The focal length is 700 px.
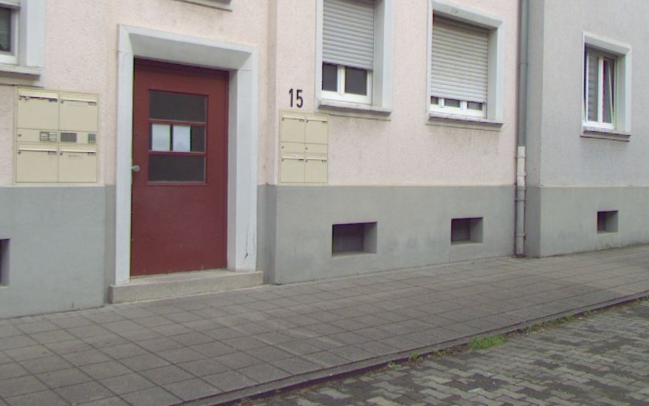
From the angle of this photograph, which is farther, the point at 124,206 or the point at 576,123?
the point at 576,123

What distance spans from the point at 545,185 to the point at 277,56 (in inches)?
207

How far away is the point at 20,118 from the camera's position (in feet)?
18.8

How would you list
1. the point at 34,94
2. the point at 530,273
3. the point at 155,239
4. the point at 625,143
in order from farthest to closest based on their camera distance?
1. the point at 625,143
2. the point at 530,273
3. the point at 155,239
4. the point at 34,94

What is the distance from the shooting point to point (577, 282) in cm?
898

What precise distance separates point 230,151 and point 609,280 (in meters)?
5.12

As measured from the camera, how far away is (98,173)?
20.4ft

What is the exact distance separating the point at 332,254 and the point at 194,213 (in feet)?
5.96

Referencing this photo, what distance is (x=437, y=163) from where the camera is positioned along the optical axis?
981cm

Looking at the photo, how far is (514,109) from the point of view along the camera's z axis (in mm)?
11149

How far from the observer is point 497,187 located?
10758 mm

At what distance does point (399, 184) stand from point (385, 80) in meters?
1.31

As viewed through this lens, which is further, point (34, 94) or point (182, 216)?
point (182, 216)

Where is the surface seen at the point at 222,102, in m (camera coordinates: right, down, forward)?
(-1.13, -1.07, 7.59)

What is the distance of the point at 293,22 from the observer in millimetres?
7828

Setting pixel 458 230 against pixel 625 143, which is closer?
pixel 458 230

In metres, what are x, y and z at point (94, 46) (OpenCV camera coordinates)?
(-2.09, -1.36, 6.16)

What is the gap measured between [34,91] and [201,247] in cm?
247

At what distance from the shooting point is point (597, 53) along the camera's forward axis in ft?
41.8

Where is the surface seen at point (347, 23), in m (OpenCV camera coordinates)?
(0.28, -2.16, 8.69)

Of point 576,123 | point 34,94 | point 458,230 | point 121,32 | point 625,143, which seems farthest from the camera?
point 625,143

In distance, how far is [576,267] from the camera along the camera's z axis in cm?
1008

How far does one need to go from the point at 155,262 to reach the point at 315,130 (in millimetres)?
2376
